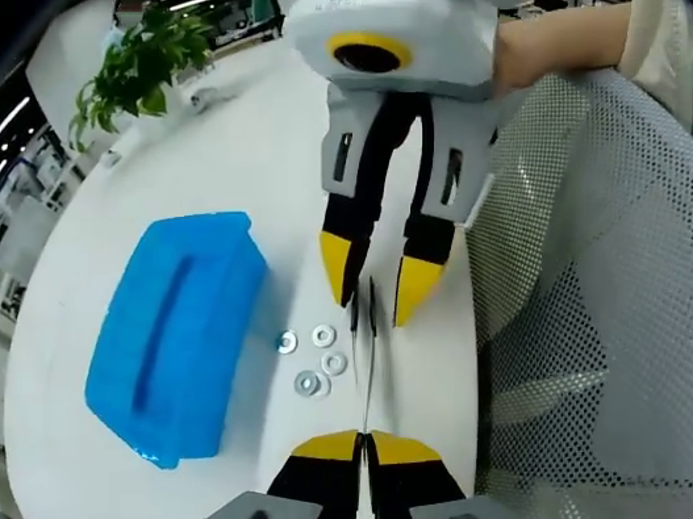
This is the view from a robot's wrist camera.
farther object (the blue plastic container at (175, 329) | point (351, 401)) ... blue plastic container at (175, 329)
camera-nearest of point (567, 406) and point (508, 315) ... point (567, 406)
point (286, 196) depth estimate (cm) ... 26.1
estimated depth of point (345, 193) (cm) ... 14.4
